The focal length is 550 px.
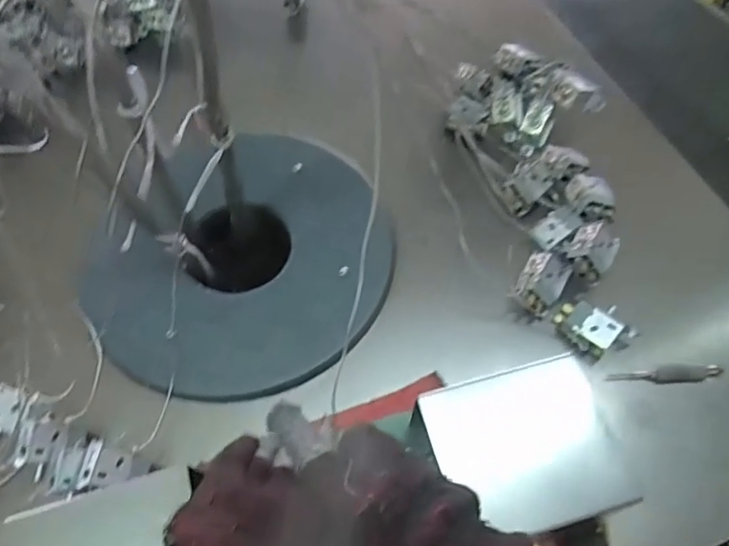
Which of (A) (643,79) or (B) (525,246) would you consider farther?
(A) (643,79)

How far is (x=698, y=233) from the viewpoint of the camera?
0.557m

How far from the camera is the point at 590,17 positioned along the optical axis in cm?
120.8

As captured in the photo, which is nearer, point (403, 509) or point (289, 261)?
point (403, 509)

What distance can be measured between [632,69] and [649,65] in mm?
35

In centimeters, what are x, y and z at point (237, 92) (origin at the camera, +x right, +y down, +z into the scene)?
(-18.7, -26.4, 80.4)

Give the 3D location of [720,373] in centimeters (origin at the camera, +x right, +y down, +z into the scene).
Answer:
(31.7, 8.9, 49.4)

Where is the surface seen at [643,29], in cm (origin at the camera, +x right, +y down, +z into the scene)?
(57.0, -49.8, 113.2)

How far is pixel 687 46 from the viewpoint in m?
1.068

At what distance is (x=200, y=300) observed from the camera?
0.548 metres

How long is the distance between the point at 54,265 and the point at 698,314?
0.752 m

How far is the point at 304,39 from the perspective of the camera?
0.792m

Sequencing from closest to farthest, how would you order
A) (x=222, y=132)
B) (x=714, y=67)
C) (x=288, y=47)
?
(x=222, y=132), (x=288, y=47), (x=714, y=67)

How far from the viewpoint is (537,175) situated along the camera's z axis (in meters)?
0.573

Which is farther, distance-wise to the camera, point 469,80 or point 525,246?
point 469,80

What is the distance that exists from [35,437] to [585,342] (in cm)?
47.3

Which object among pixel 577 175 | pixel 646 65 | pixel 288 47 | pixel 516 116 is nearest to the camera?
pixel 577 175

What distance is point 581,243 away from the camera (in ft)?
1.683

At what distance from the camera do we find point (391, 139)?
0.836 metres

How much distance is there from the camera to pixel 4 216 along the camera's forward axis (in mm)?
681

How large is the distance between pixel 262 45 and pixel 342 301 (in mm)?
444

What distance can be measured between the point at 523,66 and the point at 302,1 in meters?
0.319

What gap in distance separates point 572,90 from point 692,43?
0.682 meters
